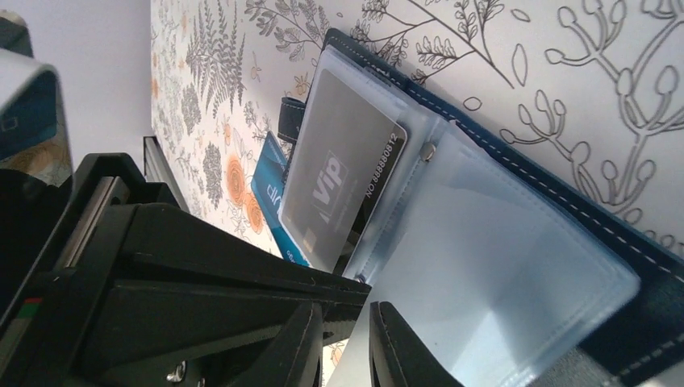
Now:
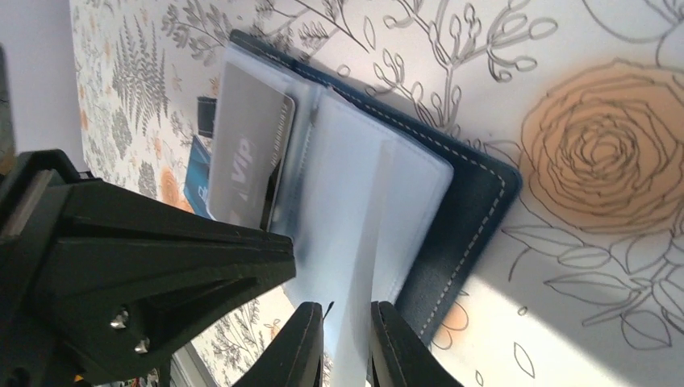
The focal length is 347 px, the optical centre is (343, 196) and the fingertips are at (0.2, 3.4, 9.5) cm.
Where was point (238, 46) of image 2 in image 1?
[338, 51]
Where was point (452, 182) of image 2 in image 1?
[635, 297]
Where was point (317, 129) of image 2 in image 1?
[430, 169]
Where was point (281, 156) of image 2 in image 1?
[379, 189]
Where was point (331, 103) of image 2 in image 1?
[455, 145]
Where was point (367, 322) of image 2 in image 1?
out of view
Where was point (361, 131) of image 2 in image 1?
[494, 187]
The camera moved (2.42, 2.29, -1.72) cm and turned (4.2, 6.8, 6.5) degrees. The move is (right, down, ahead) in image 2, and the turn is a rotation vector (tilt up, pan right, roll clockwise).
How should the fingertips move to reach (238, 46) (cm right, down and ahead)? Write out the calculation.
Same point in image 1: (338, 51)
Lens distortion: small
Corrected for the turn = (338, 51) rotated by (-4.2, -6.8, -6.5) degrees = (283, 82)
Parallax in x = 283 − 238 = 45 px
Pixels from centre = 283 − 343 = -60 px
Depth = (focal length × move right − pixels from centre × move ahead) / parallax = (347 × 2.42 − (-60) × (-1.72)) / 45 = (839.74 − 103.2) / 45 = 736.54 / 45 = 16.4 cm
Right of the camera = (x − centre x) × depth / focal length = (238 − 343) × 16.4 / 347 = -5.0 cm
Down from the camera = (y − centre y) × depth / focal length = (46 − 196) × 16.4 / 347 = -7.1 cm
Offset = (right, down, depth) − fingertips = (-5.0, -7.1, 16.4) − (0.2, 3.4, 9.5) = (-5.2, -10.5, 6.9) cm
Between the fingers? no
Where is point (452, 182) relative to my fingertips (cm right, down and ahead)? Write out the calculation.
Same point in image 1: (635, 297)
Lens distortion: small
Corrected for the turn = (635, 297) rotated by (-4.2, -6.8, -6.5) degrees = (585, 285)
Parallax in x = 585 − 452 = 133 px
Pixels from centre = 585 − 343 = 242 px
Depth = (focal length × move right − pixels from centre × move ahead) / parallax = (347 × 2.42 − 242 × (-1.72)) / 133 = (839.74 − (-416.24)) / 133 = 1255.98 / 133 = 9.4 cm
Right of the camera = (x − centre x) × depth / focal length = (452 − 343) × 9.4 / 347 = 3.0 cm
Down from the camera = (y − centre y) × depth / focal length = (182 − 196) × 9.4 / 347 = -0.4 cm
Offset = (right, down, depth) − fingertips = (3.0, -0.4, 9.4) − (0.2, 3.4, 9.5) = (2.8, -3.8, -0.1) cm
Between the fingers? no
